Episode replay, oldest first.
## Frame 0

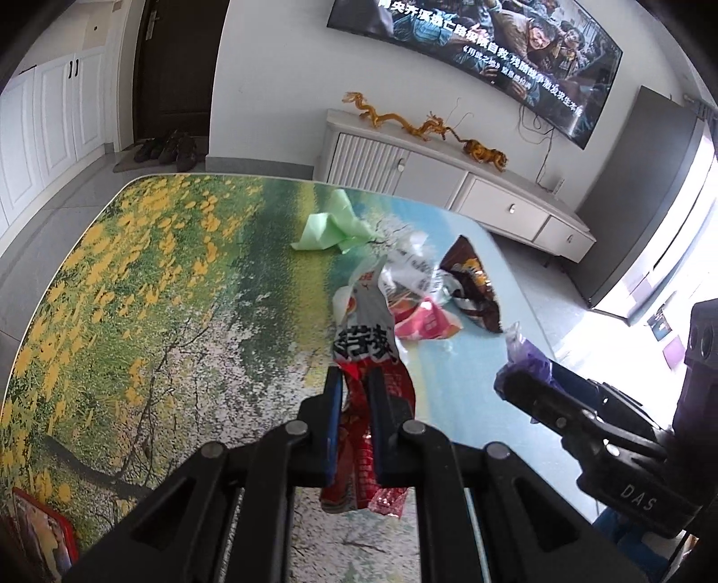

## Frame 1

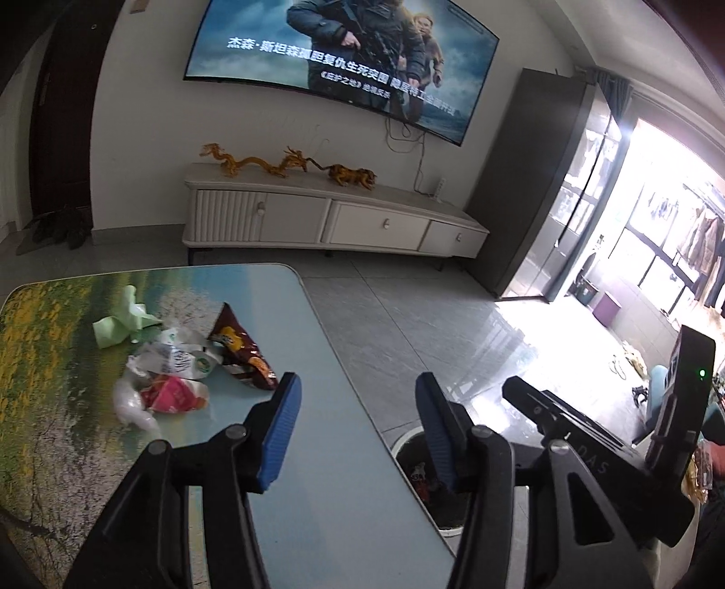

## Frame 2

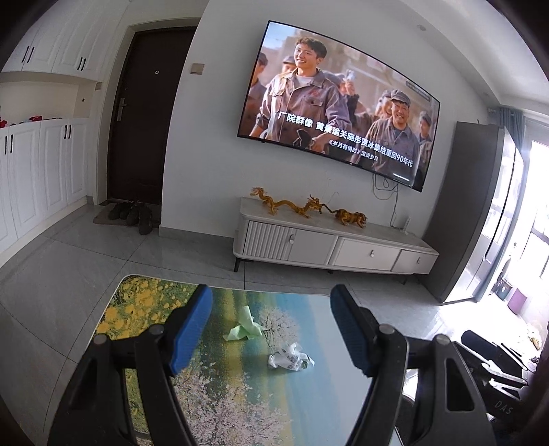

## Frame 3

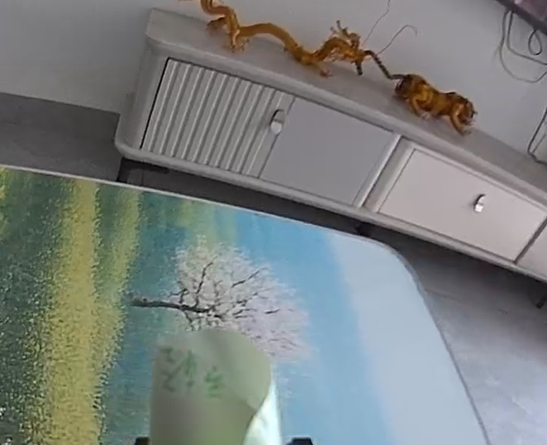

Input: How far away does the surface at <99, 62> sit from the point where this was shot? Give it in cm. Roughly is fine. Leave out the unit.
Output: 126
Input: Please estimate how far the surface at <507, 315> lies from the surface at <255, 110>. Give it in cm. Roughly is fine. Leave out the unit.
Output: 105
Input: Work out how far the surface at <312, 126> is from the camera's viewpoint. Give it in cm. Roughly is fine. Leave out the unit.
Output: 116
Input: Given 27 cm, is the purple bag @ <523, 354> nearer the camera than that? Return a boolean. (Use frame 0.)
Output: True
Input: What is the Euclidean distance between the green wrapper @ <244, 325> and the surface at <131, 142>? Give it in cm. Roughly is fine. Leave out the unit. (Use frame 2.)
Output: 217
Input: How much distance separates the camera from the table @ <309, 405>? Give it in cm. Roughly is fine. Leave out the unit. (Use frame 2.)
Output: 27
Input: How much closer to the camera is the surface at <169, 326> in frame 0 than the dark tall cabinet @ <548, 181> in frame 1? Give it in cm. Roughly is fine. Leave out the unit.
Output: 114
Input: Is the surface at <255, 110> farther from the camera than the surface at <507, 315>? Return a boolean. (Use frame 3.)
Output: False
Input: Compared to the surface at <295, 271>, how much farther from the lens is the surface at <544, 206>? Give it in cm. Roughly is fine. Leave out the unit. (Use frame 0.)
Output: 91
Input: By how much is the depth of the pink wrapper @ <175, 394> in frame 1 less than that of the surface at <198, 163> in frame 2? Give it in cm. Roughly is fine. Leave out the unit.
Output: 109
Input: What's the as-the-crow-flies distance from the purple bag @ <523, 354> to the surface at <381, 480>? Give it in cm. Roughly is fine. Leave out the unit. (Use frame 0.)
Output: 10
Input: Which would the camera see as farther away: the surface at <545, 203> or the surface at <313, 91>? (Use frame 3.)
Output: surface at <545, 203>
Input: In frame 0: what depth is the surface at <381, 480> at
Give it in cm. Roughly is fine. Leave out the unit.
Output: 6
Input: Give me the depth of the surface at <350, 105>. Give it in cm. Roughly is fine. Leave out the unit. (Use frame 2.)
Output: 115
